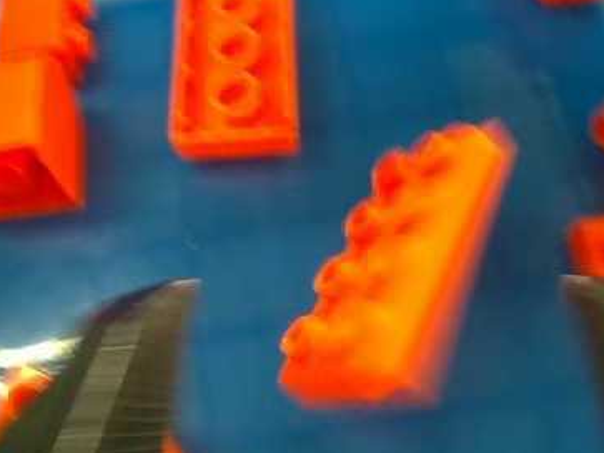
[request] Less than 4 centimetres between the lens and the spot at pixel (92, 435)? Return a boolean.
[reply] false
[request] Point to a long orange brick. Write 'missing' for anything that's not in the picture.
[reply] (396, 267)
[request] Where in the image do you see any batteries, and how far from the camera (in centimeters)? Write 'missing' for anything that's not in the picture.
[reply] missing
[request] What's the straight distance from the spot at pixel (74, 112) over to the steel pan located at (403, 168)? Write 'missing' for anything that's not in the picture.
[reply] missing
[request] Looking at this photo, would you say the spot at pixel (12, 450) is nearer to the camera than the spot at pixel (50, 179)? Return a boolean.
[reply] true
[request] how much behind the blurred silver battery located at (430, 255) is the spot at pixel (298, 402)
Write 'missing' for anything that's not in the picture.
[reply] missing
